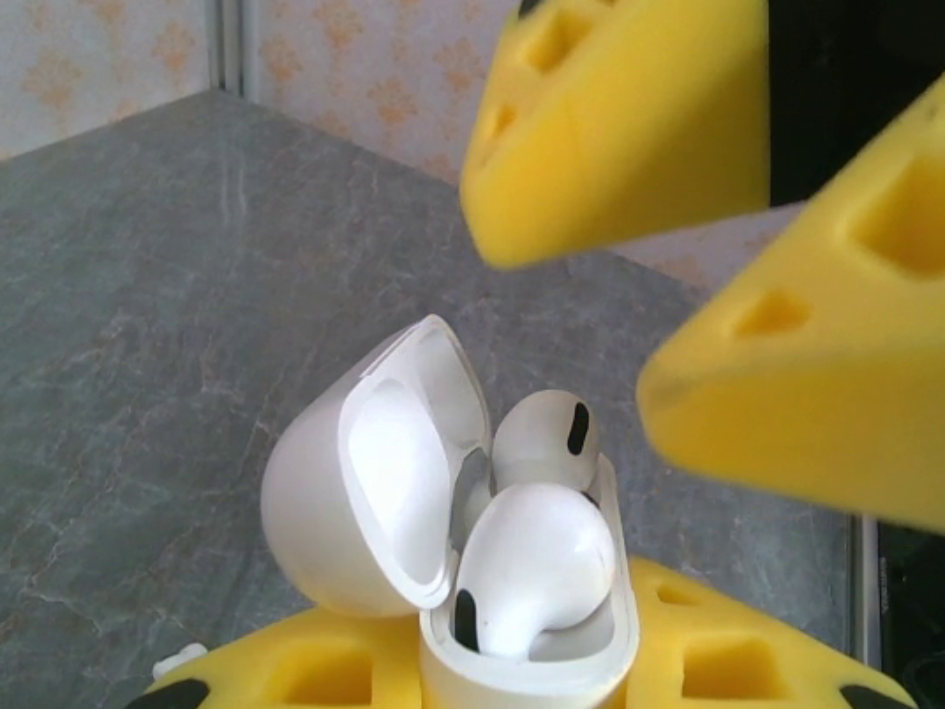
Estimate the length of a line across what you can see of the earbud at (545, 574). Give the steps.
True span ≈ 1.4 cm
Edges: (462, 559), (611, 586)
Span in pixels = √((611 − 462)² + (586 − 559)²) = 151 px
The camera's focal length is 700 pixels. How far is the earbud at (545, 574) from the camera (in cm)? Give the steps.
Depth = focal length × true span ÷ span in pixels = 700 × 1.4 ÷ 151 = 6.5 cm
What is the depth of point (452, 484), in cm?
8.1
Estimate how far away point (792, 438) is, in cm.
6.3
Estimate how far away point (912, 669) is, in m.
0.385
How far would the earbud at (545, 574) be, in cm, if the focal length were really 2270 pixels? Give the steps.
Depth = focal length × true span ÷ span in pixels = 2270 × 1.4 ÷ 151 = 21.0 cm
